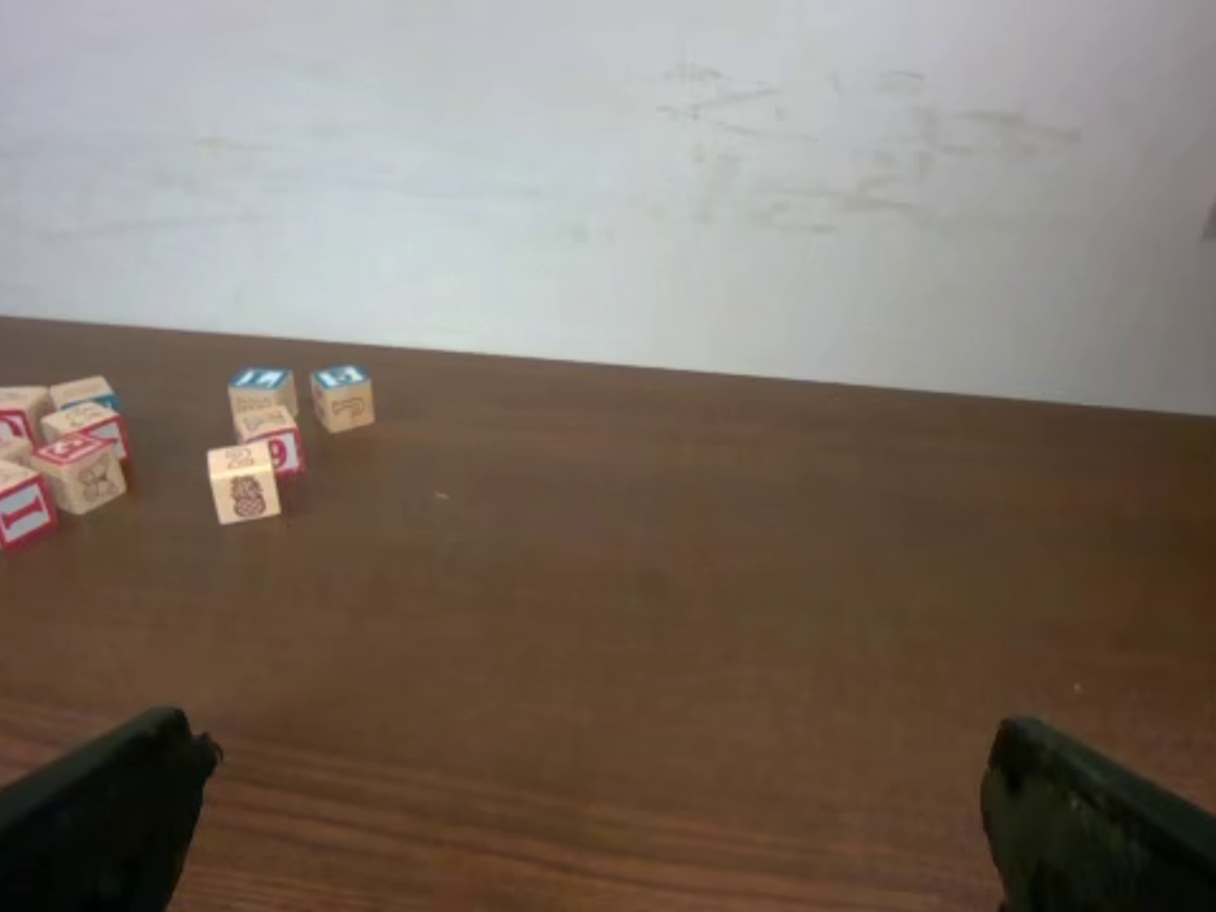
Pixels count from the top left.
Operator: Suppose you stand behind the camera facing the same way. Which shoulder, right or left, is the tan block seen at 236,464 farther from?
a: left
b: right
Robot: b
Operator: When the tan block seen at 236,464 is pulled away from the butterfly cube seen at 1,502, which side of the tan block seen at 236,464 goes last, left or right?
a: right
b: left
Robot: b
